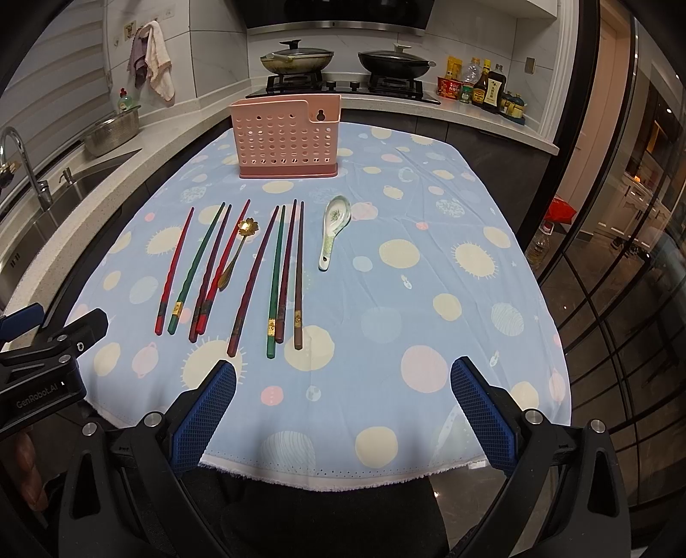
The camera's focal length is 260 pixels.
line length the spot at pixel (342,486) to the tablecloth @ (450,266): 27.1 cm
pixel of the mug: no mug visible
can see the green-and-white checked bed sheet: no
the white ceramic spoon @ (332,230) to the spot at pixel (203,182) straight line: 29.5 cm
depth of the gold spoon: 28.7 cm
